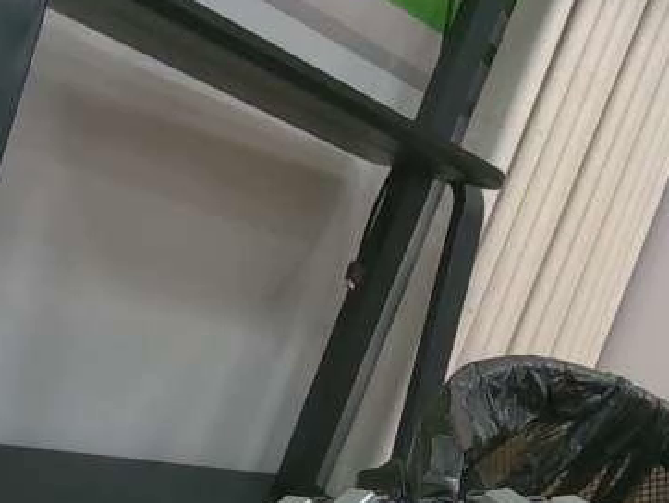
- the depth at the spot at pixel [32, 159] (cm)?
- 85.2 cm
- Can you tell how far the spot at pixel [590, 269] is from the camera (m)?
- 1.129 m
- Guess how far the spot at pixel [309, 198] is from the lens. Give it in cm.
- 103.6 cm
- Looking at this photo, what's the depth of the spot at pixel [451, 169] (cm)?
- 80.1 cm
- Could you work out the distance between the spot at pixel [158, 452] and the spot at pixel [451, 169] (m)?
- 0.560 m
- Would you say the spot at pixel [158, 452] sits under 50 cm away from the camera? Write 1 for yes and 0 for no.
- 0
